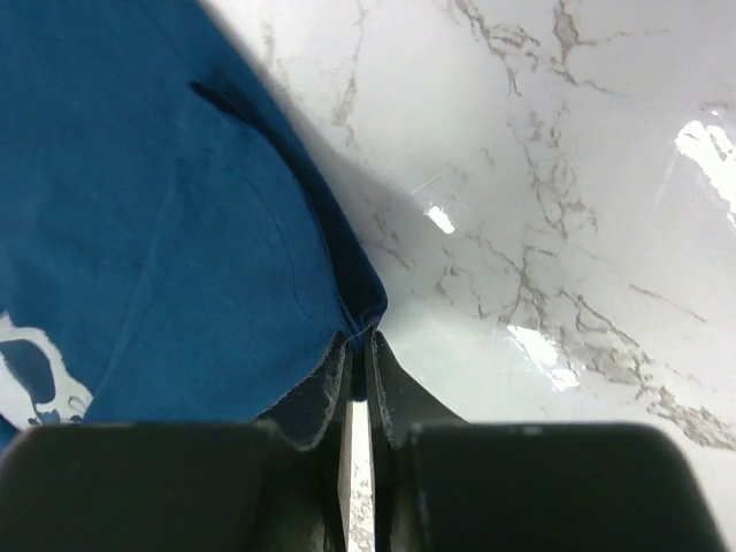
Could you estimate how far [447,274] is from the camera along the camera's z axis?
15.2cm

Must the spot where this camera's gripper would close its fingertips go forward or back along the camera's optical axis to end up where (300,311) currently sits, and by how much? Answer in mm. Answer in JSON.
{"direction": "forward", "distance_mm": 36}

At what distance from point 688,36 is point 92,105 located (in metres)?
0.215

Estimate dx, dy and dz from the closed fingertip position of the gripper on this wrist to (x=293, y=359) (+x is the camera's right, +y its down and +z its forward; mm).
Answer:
(-30, 15, 48)

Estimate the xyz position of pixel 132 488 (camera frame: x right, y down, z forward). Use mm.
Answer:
(-16, 15, 31)

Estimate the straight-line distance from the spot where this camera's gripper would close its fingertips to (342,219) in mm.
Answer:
44

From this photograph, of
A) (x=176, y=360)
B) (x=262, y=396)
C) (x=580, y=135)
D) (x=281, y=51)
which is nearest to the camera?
(x=580, y=135)

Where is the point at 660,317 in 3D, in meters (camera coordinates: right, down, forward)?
(0.084, 0.012, 0.127)

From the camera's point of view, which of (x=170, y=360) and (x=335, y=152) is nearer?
(x=335, y=152)

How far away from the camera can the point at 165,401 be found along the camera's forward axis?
0.262 metres

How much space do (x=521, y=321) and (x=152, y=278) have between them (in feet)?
0.576

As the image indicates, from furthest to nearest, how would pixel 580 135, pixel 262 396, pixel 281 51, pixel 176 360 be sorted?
pixel 176 360 → pixel 262 396 → pixel 281 51 → pixel 580 135

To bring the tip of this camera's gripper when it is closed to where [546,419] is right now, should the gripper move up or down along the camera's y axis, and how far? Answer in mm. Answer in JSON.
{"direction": "down", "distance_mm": 29}

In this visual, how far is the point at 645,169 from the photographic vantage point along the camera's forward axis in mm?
115

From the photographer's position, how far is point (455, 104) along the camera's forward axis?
0.428ft

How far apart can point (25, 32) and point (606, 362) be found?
0.263 m

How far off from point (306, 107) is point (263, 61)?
2.2 centimetres

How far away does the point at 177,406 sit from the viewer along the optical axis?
258 millimetres

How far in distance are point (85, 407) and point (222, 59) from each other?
0.904 ft

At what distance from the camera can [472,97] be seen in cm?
12.8

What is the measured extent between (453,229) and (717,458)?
4.17 inches

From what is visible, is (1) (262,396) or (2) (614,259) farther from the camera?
(1) (262,396)

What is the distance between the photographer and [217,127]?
0.169 meters

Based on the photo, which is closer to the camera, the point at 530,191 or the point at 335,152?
the point at 530,191

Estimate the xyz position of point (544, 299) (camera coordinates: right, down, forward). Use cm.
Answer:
(5.6, 0.7, 14.1)

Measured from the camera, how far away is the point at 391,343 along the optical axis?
0.573 ft

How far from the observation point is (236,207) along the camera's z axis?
181 mm
